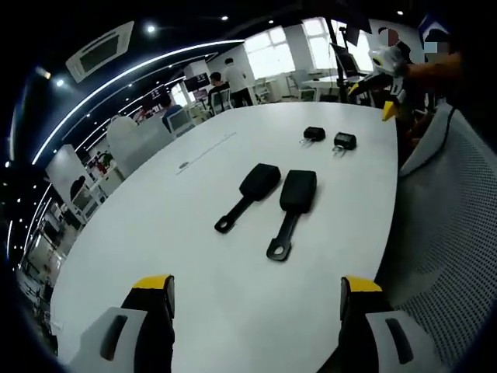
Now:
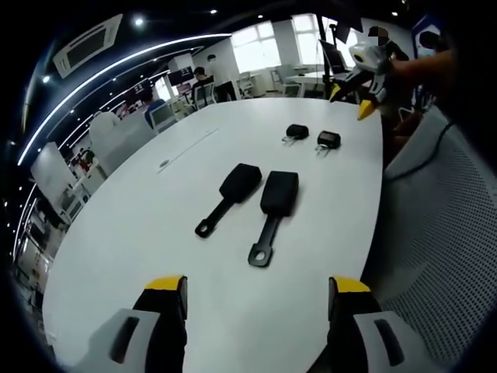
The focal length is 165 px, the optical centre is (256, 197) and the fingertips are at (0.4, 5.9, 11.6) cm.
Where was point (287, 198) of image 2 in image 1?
[306, 195]
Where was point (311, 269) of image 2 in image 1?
[329, 265]
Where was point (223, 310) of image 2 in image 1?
[238, 304]
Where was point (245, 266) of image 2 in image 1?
[264, 260]
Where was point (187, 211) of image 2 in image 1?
[206, 209]
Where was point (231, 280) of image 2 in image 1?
[249, 274]
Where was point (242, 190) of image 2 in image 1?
[262, 189]
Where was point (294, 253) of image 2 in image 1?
[313, 249]
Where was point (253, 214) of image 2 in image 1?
[272, 210]
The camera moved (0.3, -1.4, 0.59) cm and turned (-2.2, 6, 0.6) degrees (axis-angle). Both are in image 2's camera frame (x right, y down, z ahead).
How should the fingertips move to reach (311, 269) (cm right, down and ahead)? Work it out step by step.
Match in image 1: (329, 265)
Lens distortion: significant, but it mostly cancels in the depth
Without the rotation = (329, 265) rotated by (2.2, -6, -0.6) degrees = (309, 255)
Parallax in y = 255 - 269 = -14 px
Pixels from centre = 255 - 197 = 58 px
Depth = (focal length * move down - pixels from centre * move ahead) / parallax = (165 * (-1.4) - 58 * 0.59) / (-14) = (-231 - 34.22) / (-14) = -265.22 / (-14) = 18.9 cm
Right of the camera: about 7.0 cm
Down from the camera: about 9.1 cm
From the fingertips = (right, down, depth) - fingertips = (7.0, 9.1, 18.9) - (0.4, 5.9, 11.6) = (6.6, 3.2, 7.3) cm
Between the fingers? no
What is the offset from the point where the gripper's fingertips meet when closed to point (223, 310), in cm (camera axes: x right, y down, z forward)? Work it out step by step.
Match in image 1: (238, 304)
Lens distortion: too large to triangulate
Estimated depth: about 16.5 cm
Right of the camera: about -4.1 cm
Down from the camera: about 13.7 cm
From the fingertips = (right, down, depth) - fingertips = (-4.1, 13.7, 16.5) - (0.4, 5.9, 11.6) = (-4.5, 7.8, 4.9) cm
Between the fingers? no
